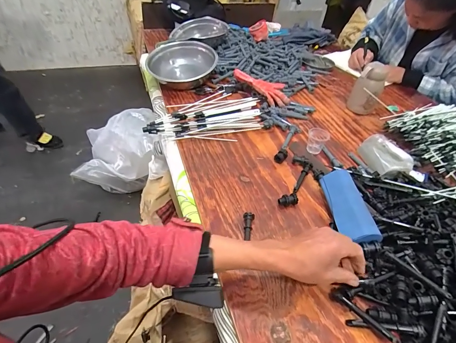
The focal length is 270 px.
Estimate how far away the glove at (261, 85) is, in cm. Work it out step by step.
Edges: (234, 70), (289, 102)
True span: about 19.3 cm
Span in pixels = sqrt((289 - 234)^2 + (102 - 70)^2) = 64 px
Distance = focal length * true span / span in pixels = 270 * 19.3 / 64 = 81.4 cm
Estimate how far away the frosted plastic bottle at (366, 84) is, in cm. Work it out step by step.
Edges: (379, 62), (356, 113)
True span: about 16.8 cm
Span in pixels = sqrt((379 - 356)^2 + (113 - 62)^2) = 56 px
Distance = focal length * true span / span in pixels = 270 * 16.8 / 56 = 81.0 cm
